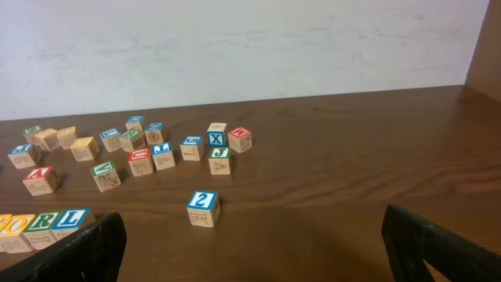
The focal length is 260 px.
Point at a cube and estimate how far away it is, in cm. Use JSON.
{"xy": [105, 175], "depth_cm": 36.0}
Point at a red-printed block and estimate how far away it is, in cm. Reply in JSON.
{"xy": [142, 153], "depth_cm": 39.3}
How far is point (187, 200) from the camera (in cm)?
34.2
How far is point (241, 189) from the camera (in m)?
0.353
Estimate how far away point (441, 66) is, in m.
0.601
